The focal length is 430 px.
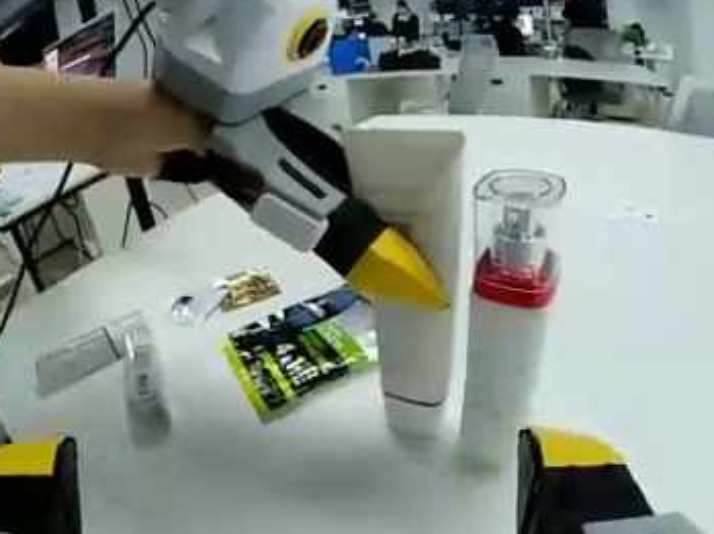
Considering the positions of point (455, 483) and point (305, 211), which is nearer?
point (305, 211)

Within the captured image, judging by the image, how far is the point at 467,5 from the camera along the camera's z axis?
4993 mm

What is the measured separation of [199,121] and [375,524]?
9.15 inches

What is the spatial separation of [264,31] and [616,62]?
3.77 m

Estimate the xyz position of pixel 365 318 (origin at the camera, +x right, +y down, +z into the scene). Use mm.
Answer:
(8, 45, 384)

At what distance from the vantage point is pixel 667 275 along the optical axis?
37.0cm

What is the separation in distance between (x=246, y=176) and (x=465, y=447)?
0.20 meters

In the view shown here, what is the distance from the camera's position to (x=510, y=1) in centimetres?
430.0

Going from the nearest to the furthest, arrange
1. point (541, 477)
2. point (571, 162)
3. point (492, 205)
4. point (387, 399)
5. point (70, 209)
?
point (541, 477) → point (492, 205) → point (387, 399) → point (571, 162) → point (70, 209)

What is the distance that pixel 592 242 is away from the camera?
450mm

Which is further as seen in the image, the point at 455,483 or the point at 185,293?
the point at 185,293

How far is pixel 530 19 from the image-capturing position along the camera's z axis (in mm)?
4289

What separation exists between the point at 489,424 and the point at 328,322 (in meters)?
0.20

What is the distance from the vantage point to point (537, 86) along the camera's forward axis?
2246mm

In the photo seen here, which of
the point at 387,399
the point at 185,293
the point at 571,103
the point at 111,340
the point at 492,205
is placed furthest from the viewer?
the point at 571,103

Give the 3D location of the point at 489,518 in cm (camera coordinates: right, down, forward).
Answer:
(7.9, 14.0, 20.5)

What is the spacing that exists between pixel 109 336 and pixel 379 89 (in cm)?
296.0

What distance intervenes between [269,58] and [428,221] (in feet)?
0.34

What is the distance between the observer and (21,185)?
604mm

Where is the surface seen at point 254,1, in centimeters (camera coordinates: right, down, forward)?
(-3.8, -10.8, 14.8)

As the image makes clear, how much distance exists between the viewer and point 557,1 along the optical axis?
407.6 cm

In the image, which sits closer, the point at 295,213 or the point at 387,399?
the point at 295,213

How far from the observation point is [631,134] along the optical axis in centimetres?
83.3
